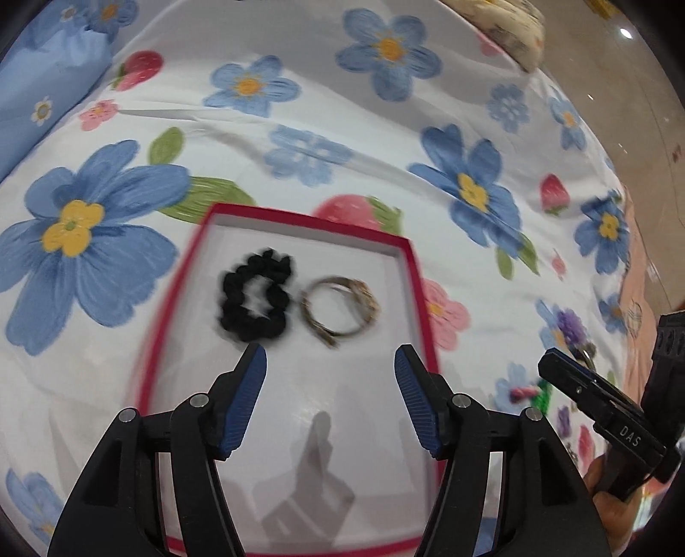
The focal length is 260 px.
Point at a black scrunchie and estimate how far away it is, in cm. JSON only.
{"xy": [236, 320], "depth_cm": 18.2}
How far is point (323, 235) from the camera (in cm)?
26.4
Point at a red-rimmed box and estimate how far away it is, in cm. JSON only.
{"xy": [329, 408], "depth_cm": 17.8}
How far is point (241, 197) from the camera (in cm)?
27.0
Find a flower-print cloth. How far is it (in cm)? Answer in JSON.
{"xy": [105, 291], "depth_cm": 16.1}
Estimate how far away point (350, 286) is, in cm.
23.4
